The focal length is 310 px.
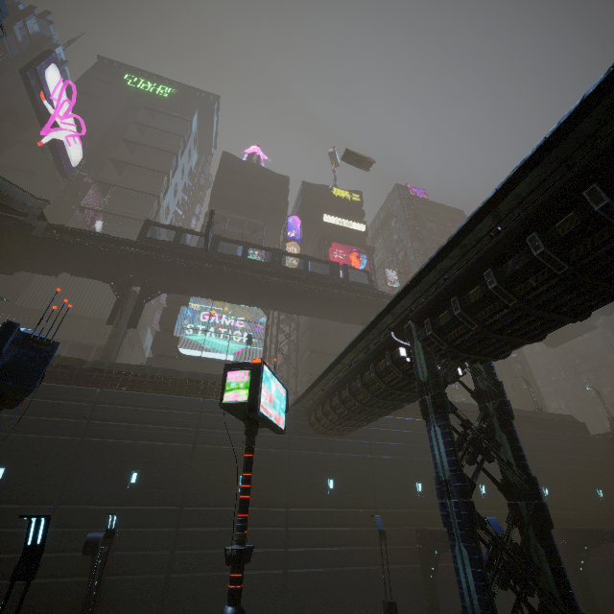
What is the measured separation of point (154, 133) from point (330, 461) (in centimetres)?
6390

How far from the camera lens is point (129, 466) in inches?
680

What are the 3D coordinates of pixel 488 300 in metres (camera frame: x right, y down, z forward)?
(5.02, -0.17, 8.48)

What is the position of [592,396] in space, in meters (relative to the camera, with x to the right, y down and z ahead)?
(60.31, 18.96, 64.88)

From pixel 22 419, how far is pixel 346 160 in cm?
3968

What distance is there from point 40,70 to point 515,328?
5359 cm

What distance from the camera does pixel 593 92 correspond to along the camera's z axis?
5562 mm

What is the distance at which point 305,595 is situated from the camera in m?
16.6

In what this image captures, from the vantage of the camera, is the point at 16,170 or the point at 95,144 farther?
the point at 95,144

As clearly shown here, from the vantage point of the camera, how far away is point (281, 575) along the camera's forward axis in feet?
54.5

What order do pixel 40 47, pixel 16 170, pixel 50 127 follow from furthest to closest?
pixel 40 47
pixel 16 170
pixel 50 127

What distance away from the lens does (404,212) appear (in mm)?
58062

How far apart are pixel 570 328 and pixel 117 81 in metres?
89.8

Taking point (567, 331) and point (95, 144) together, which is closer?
point (567, 331)

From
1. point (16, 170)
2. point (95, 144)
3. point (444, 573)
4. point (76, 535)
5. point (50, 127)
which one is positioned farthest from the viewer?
point (95, 144)

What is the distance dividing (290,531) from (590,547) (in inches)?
817

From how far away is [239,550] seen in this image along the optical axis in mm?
7062

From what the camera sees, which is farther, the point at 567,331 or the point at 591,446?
the point at 567,331

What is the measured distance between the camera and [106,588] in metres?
14.4

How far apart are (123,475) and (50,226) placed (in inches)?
776

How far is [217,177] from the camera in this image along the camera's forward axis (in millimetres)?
48656

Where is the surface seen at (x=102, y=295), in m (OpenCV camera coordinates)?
(-24.92, -1.34, 37.34)

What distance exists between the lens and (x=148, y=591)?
48.5 ft
